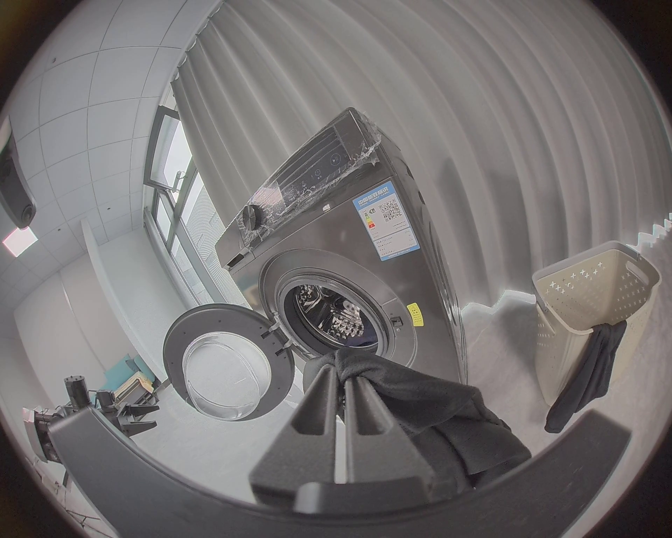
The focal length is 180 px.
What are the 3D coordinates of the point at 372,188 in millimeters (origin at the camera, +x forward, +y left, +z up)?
(254, -53, 118)

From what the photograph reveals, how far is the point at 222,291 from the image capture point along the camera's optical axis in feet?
8.049

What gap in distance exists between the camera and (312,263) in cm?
38.8

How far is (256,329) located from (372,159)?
0.544 m

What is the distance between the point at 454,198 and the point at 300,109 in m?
0.829

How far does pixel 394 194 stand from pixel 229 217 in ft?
4.352

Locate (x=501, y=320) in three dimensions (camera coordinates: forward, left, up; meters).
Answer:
(0.637, -0.754, -0.241)

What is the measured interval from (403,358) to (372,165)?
0.407 metres

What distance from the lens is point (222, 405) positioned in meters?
0.477

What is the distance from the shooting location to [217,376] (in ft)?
1.533

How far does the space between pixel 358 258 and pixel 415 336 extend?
200mm

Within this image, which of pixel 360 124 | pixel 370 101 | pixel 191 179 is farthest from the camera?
pixel 191 179

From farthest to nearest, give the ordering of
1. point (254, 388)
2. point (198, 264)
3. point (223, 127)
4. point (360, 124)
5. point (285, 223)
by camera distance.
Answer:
point (198, 264) → point (223, 127) → point (254, 388) → point (285, 223) → point (360, 124)

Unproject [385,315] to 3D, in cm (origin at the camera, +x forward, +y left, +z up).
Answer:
(36.3, -10.1, -9.9)

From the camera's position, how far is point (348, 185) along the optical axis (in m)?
0.267

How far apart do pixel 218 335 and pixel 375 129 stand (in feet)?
2.118

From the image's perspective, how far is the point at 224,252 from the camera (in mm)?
516

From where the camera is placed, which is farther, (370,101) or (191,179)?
(191,179)

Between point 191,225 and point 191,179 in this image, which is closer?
point 191,179

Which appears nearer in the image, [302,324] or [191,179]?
[302,324]

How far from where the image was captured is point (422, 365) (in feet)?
1.200

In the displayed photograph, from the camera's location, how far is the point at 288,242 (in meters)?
0.376

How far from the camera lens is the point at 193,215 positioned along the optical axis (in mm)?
1981
